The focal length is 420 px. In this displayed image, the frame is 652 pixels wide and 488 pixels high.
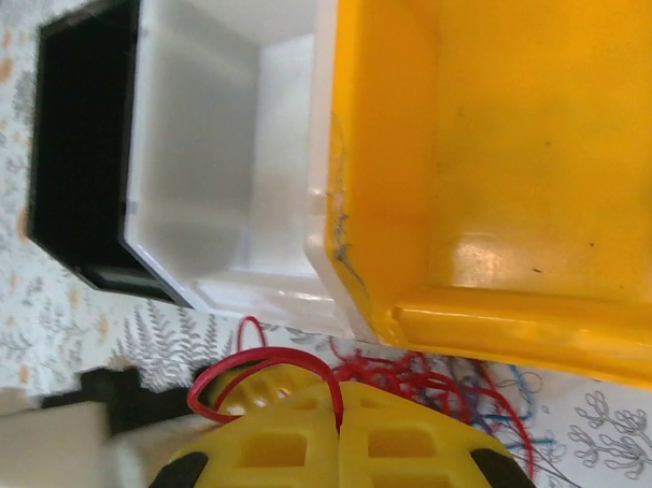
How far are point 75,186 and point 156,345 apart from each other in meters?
0.13

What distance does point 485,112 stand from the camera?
0.19 metres

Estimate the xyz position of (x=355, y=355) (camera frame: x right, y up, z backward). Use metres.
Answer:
(0.016, -0.060, -0.225)

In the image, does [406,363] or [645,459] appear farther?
[406,363]

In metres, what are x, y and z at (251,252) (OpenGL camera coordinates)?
(-0.048, -0.005, -0.270)

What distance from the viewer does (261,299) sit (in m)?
0.21

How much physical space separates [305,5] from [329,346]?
19.6cm

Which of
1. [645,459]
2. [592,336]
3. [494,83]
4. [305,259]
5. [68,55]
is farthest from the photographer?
[68,55]

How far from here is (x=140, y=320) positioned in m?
0.34

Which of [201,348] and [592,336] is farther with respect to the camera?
[201,348]

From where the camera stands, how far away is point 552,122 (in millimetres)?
174

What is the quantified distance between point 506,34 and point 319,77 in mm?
98

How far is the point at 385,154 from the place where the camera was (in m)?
0.16

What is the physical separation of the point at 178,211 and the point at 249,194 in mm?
55

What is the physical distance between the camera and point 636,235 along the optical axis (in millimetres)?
156

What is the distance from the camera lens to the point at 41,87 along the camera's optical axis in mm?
271

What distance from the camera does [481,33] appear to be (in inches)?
7.55
